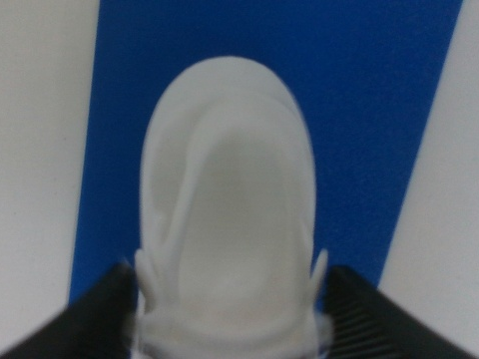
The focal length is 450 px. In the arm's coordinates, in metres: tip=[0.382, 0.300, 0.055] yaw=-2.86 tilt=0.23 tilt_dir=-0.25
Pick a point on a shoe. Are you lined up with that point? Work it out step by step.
Shoe: at (227, 189)
Where the gripper would land: (235, 270)
Offset right in the picture ~ -0.004 m
Offset up in the picture ~ 0.022 m
Picture right, in the arm's axes = (cos(yaw), sin(yaw)) = (cos(-2.86), sin(-2.86)) = (-0.961, -0.278)
Picture up, in the arm's axes = (-sin(yaw), cos(yaw)) = (0.278, -0.961)
Move = offset right * picture right + offset up * picture up = -0.004 * (-0.961, -0.278) + 0.022 * (0.278, -0.961) = (0.010, -0.020) m
Goal = tip + move = (0.382, 0.300) + (0.010, -0.020) = (0.392, 0.280) m
Distance to move = sqrt(0.010**2 + (-0.020)**2) = 0.022 m
Lined up (within 0.02 m)? 0.022 >= 0.02, so no
